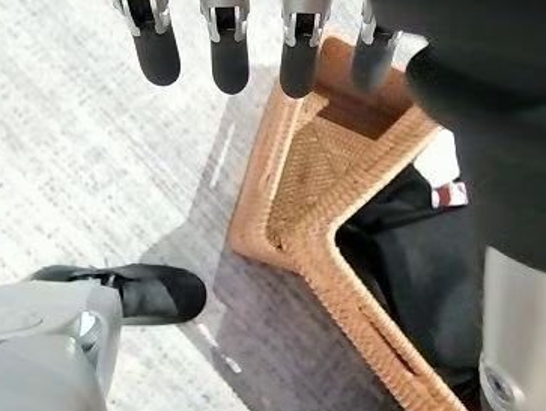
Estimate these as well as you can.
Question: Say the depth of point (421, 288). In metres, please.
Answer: Approx. 0.421 metres

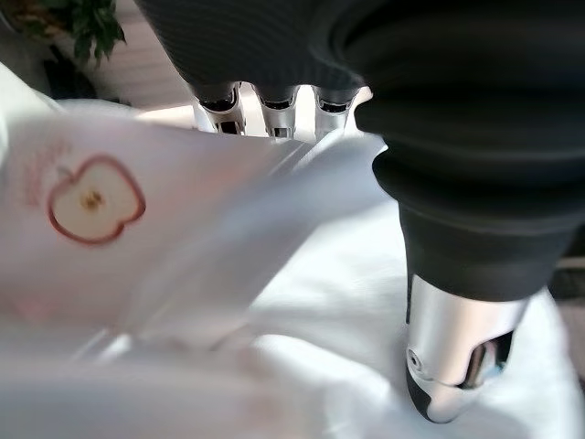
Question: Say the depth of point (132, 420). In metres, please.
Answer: Approx. 0.093 metres

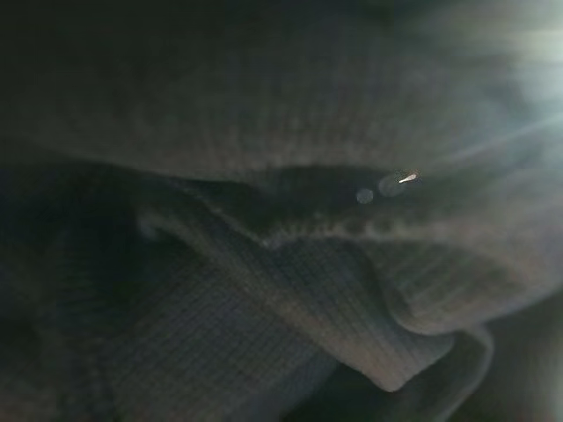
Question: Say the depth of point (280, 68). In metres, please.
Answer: Approx. 0.078 metres

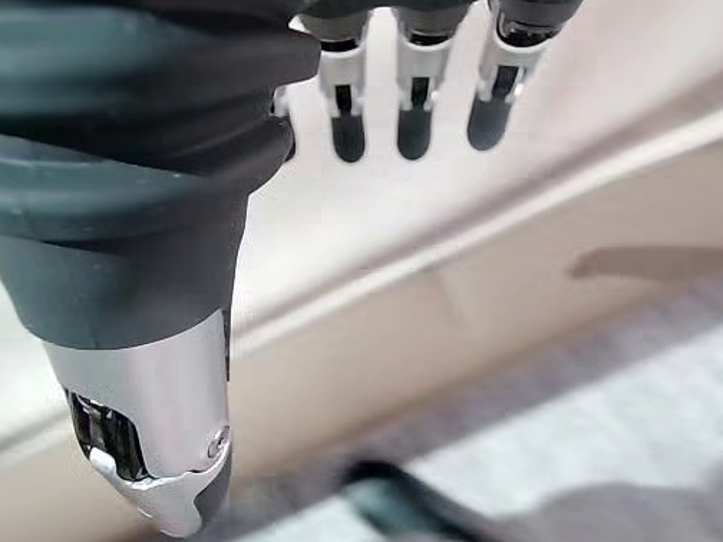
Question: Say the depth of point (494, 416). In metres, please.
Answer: Approx. 0.519 metres

